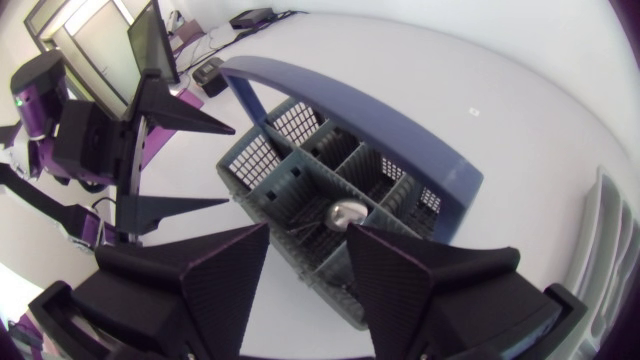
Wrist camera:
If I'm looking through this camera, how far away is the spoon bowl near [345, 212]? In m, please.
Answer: 0.177 m
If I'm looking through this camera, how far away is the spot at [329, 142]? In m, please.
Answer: 0.247 m
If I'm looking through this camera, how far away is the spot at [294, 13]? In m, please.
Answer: 0.800 m
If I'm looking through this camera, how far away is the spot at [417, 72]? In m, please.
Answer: 0.397 m
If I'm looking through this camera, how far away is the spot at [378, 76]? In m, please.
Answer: 0.420 m
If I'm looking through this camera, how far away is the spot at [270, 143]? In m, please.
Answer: 0.273 m
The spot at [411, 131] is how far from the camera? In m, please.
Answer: 0.077 m
